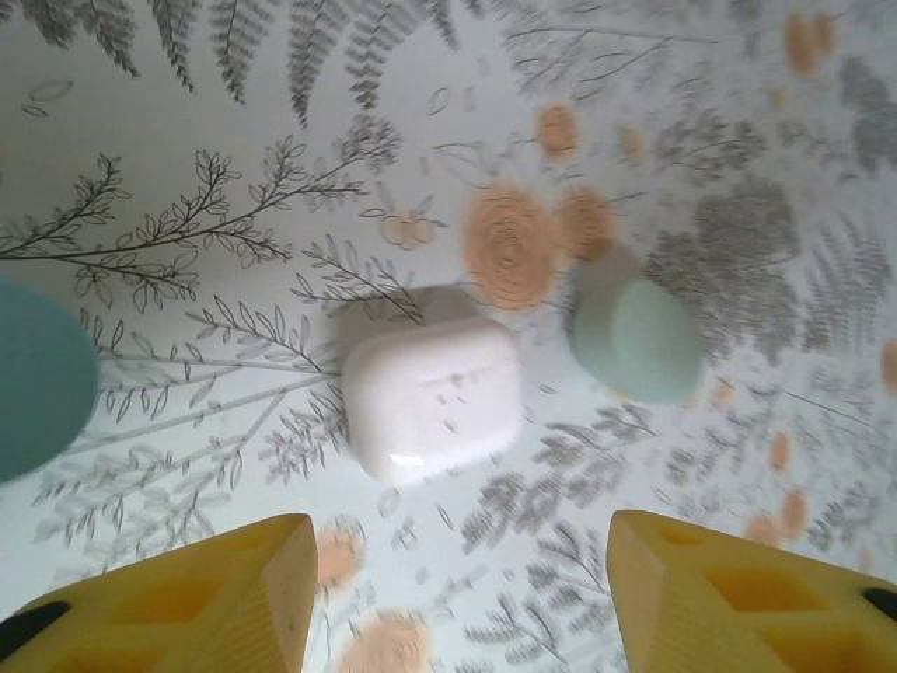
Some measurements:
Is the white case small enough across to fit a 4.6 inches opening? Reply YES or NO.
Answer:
YES
